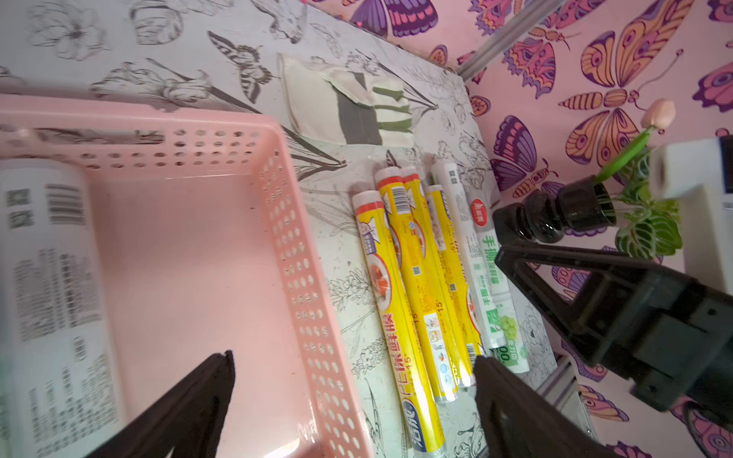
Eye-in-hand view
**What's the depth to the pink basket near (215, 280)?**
24.7 centimeters.

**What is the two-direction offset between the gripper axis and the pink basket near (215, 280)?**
Left 13.4 centimeters and down 6.9 centimeters.

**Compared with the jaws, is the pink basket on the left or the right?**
Left.

